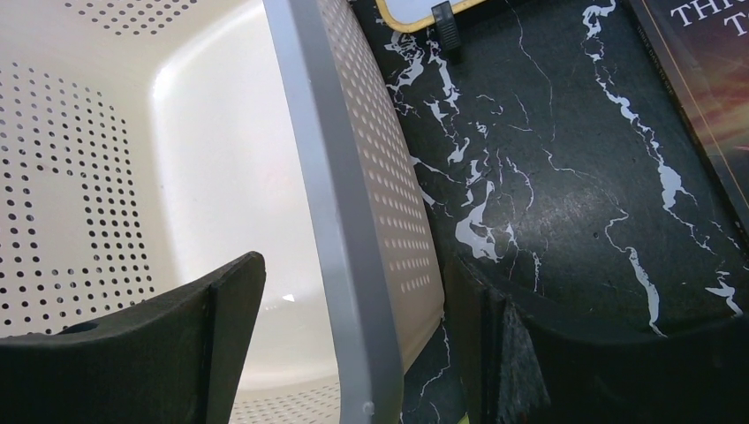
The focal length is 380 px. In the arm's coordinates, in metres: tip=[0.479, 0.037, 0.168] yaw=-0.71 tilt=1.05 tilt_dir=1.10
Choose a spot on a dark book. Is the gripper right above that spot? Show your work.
Dark book: at (692, 31)
Going straight down, the gripper lands at: (421, 261)
Offset right in the picture ~ 0.169 m
Offset up in the picture ~ 0.140 m
Picture right, in the arm's axes = (cos(yaw), sin(yaw)) = (cos(-0.71), sin(-0.71)) = (0.758, -0.652)
Picture up, in the arm's axes = (-sin(yaw), cos(yaw)) = (0.652, 0.758)
Move = offset right * picture right + offset up * picture up = 0.169 * (0.758, -0.652) + 0.140 * (0.652, 0.758) = (0.219, -0.004) m
Target = tip + move = (0.479, 0.037) + (0.219, -0.004) = (0.698, 0.033) m
Distance to move = sqrt(0.219**2 + (-0.004)**2) = 0.219 m
Lined up (within 0.02 m)? 0.219 >= 0.02, so no
